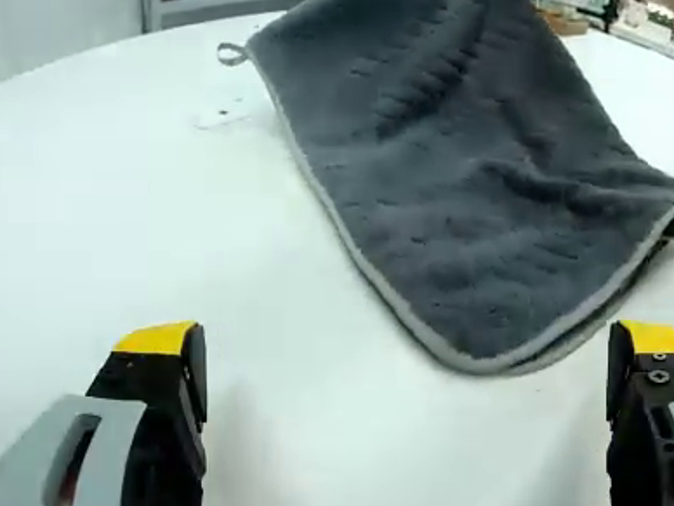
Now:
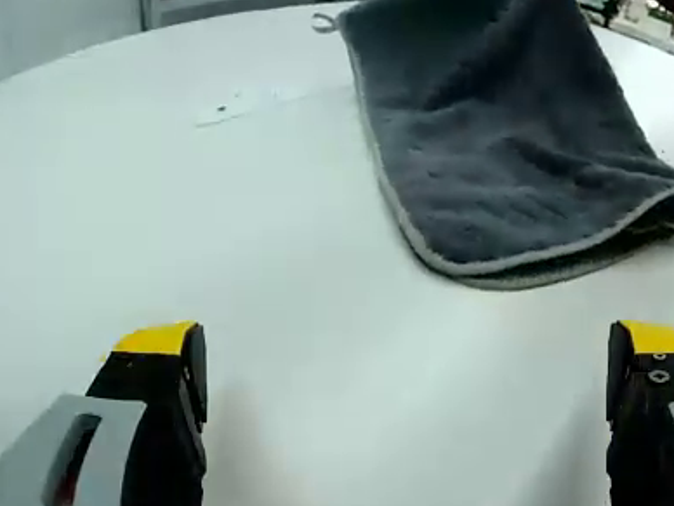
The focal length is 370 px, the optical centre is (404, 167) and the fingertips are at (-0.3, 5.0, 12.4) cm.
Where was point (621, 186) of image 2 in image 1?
[623, 211]
